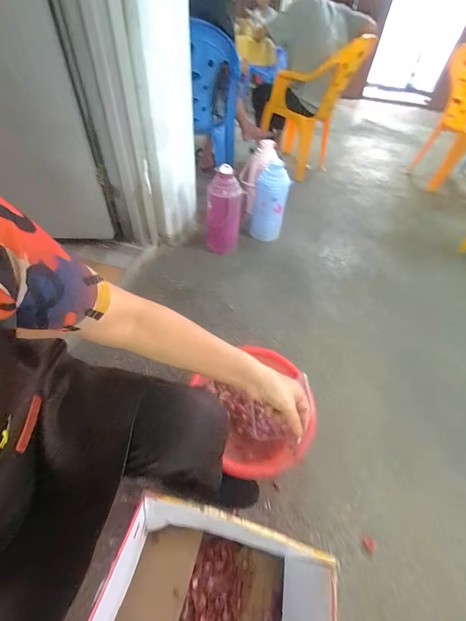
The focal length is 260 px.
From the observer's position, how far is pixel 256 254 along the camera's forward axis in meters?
1.299

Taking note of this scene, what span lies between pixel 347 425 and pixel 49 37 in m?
1.422

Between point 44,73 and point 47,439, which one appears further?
point 44,73

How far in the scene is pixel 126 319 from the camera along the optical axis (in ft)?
1.174

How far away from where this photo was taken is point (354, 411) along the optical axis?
0.810 metres

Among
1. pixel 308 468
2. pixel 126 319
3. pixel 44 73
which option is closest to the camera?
pixel 126 319

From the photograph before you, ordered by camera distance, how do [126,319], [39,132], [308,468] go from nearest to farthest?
[126,319] < [308,468] < [39,132]

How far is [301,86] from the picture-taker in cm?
160.2

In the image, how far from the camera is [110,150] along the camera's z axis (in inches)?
38.04

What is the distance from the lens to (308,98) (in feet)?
5.316

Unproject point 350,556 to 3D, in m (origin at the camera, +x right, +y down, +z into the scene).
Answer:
(0.268, 0.562, 0.605)

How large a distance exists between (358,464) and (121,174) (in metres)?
1.270

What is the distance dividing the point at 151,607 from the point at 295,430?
1.717 feet

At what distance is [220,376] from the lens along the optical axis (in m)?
0.400

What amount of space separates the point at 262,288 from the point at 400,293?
599 millimetres

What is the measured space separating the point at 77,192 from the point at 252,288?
0.818 meters

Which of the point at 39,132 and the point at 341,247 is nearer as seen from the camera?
the point at 39,132

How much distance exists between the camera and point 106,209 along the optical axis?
1127 mm

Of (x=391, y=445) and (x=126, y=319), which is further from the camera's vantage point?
(x=391, y=445)

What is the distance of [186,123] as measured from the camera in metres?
1.330

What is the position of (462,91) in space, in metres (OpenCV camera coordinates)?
(1.459, -1.391, 1.686)

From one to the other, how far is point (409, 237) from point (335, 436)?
156.4 centimetres

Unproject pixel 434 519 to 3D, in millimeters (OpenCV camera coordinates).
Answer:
(496, 515, 654)
